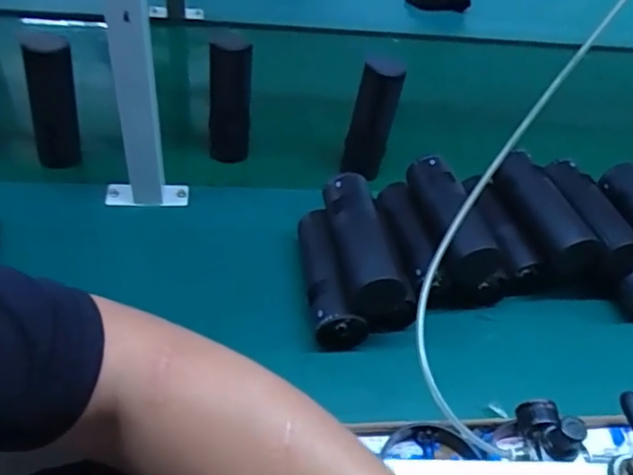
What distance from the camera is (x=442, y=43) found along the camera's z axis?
119.4 centimetres

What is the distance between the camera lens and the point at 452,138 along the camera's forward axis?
2.985 feet

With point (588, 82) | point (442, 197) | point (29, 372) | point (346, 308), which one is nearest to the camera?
point (29, 372)

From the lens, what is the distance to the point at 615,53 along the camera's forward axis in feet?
3.871

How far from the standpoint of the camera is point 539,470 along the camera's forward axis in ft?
1.262

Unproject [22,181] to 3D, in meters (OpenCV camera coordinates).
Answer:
(-0.385, -0.073, 0.771)

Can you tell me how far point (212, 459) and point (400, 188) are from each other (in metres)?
0.493

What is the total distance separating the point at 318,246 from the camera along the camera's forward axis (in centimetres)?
64.9

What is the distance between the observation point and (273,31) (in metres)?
1.149

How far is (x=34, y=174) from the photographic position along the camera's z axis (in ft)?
2.542

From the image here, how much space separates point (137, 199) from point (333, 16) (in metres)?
0.611

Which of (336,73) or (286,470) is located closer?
(286,470)

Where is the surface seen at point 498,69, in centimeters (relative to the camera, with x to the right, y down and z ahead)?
(37.4, -34.5, 122.5)

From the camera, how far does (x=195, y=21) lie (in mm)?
1141

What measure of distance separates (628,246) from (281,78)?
0.816 metres

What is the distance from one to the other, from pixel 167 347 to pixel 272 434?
0.072 meters

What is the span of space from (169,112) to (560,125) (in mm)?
679

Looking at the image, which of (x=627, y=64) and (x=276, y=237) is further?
(x=627, y=64)

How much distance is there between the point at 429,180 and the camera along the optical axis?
0.689m

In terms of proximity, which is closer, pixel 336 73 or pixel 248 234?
pixel 248 234

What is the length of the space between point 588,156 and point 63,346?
3.360 ft

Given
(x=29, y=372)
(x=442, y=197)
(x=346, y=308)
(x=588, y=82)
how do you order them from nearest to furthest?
(x=29, y=372) → (x=346, y=308) → (x=442, y=197) → (x=588, y=82)

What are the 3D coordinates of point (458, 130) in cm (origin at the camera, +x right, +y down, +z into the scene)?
(21.8, -16.4, 91.2)
